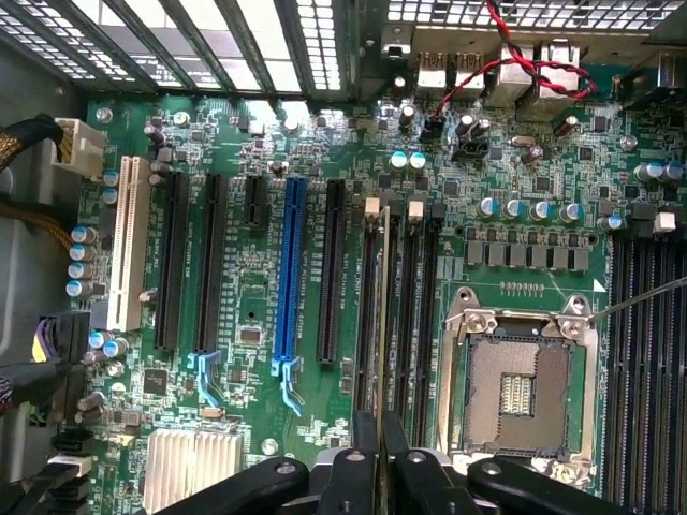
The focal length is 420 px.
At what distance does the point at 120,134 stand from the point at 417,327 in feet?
0.606

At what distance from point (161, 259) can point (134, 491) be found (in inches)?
4.76

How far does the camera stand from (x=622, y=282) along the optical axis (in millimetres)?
207

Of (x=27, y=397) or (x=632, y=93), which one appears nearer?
(x=27, y=397)

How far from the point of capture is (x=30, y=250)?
200 mm

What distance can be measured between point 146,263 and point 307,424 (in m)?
0.117

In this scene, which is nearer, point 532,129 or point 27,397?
point 27,397

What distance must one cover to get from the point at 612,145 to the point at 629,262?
2.36 inches

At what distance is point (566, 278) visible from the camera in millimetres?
210

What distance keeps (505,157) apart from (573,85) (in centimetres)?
4.3

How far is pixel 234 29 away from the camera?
0.161 m

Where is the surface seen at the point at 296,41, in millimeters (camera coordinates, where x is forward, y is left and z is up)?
(165, 18, 87)

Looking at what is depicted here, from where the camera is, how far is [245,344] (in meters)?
0.216

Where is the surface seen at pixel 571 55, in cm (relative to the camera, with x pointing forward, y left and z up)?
(18.4, -10.1, 9.1)

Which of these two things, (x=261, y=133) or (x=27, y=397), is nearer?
(x=27, y=397)

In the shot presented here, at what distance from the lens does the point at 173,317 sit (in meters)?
0.214

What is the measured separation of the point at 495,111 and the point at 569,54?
0.041 metres

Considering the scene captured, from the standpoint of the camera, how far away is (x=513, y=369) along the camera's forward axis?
20.8cm

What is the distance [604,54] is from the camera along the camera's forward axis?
192mm

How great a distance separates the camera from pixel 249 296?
217 millimetres

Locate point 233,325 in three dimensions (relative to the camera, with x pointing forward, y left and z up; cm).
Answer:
(21.6, 5.6, -3.2)
